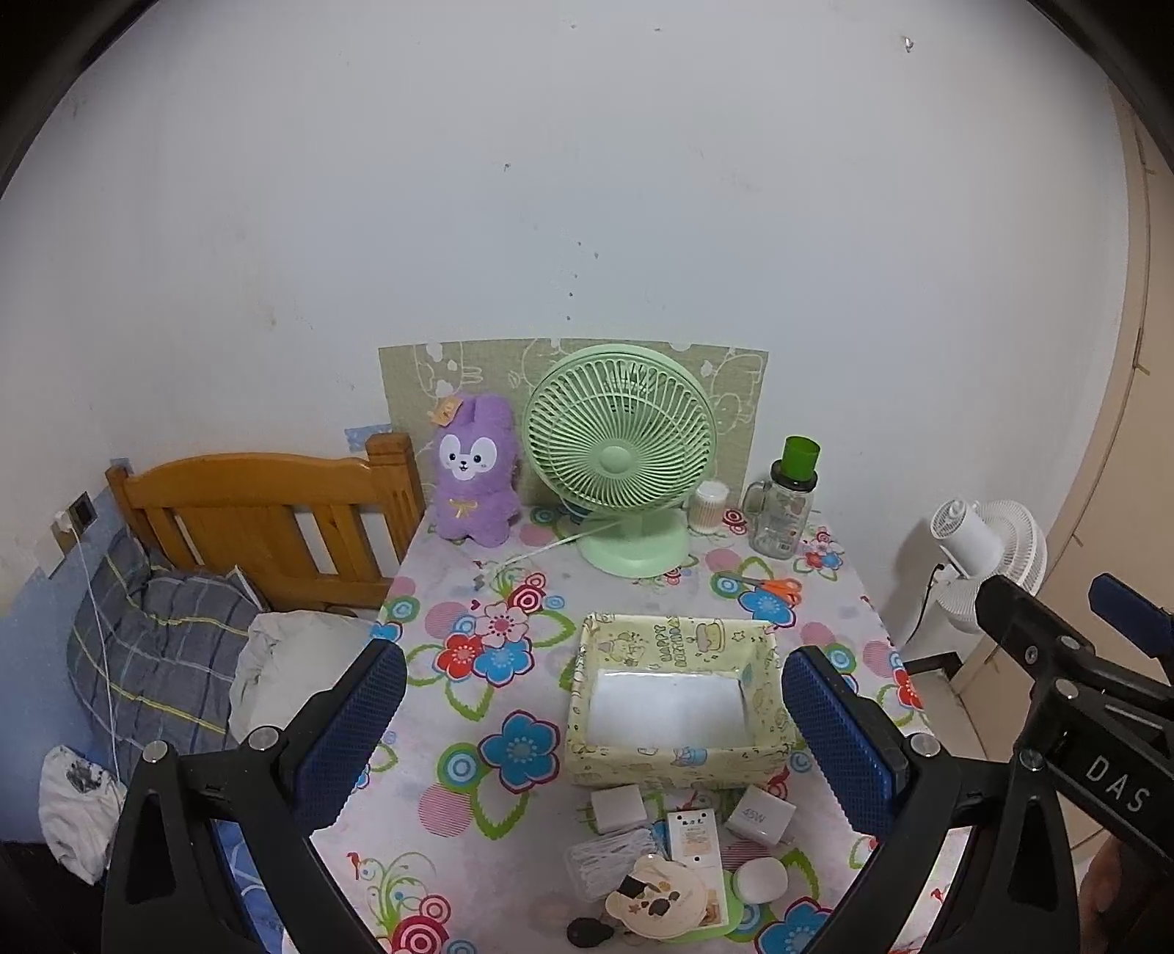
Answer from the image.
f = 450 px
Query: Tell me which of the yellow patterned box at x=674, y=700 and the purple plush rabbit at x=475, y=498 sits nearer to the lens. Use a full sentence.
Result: Of the yellow patterned box at x=674, y=700 and the purple plush rabbit at x=475, y=498, the lower depth value goes to the yellow patterned box.
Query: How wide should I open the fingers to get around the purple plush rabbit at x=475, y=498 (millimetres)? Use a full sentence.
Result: For the purple plush rabbit at x=475, y=498, the width is 116mm.
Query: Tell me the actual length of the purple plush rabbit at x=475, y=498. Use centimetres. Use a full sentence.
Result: The estimated length of the purple plush rabbit at x=475, y=498 is 22.3cm.
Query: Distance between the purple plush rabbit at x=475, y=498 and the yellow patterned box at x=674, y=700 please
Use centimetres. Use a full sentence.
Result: The straight-line distance between the purple plush rabbit at x=475, y=498 and the yellow patterned box at x=674, y=700 is 39.0cm.
